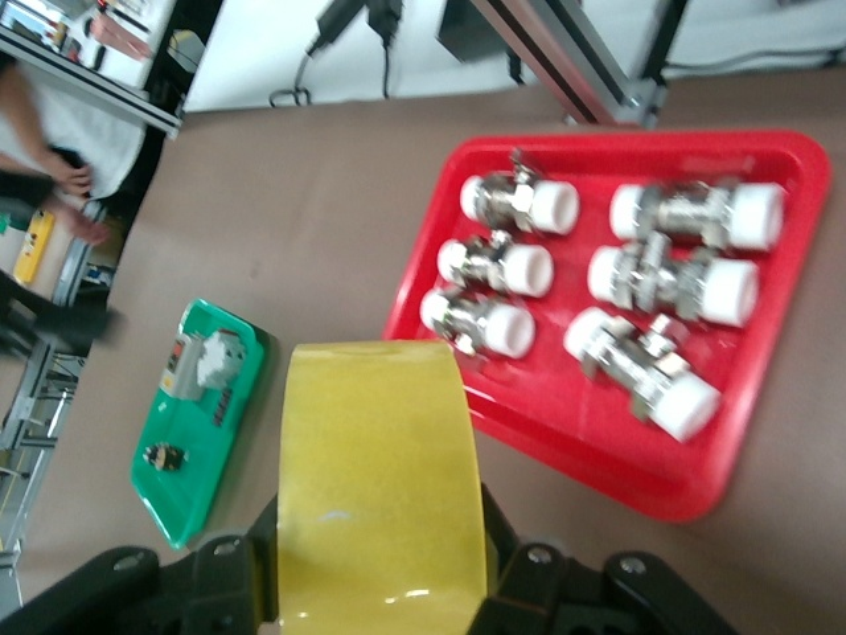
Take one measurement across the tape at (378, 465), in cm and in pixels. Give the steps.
Physical size ≈ 4.9 cm
Opposite edges: (278, 488), (480, 488)
Size in the image = 480 - 278 = 202 px
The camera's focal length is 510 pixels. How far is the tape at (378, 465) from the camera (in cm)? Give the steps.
Distance = focal length · physical size / size in the image = 510 · 4.9 / 202 = 12.4 cm
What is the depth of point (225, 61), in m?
1.141
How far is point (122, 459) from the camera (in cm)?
97.3
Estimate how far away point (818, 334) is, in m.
0.312
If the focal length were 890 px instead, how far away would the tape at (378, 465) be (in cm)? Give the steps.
Distance = focal length · physical size / size in the image = 890 · 4.9 / 202 = 21.6 cm
